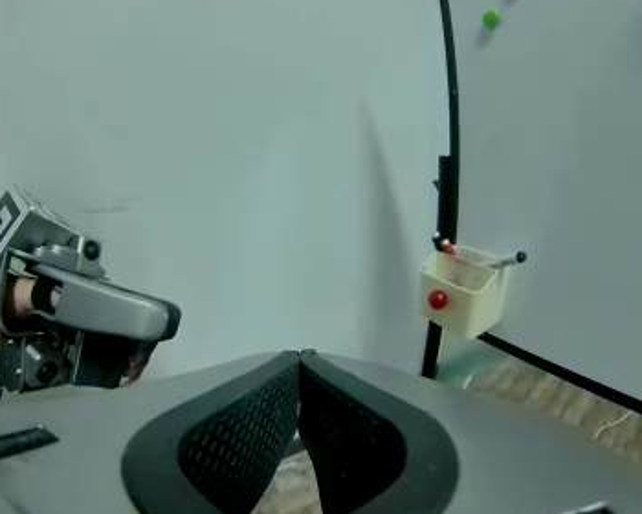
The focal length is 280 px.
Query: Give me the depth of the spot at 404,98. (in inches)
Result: About 35.3 in from the camera.
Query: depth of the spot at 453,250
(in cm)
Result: 45.4 cm.
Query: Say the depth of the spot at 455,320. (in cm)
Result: That's 40.2 cm.
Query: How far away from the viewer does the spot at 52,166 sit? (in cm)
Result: Roughly 47.2 cm.
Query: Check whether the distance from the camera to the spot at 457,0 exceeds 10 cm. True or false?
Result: True.
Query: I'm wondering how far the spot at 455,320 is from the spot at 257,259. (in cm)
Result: Estimated: 55.6 cm.
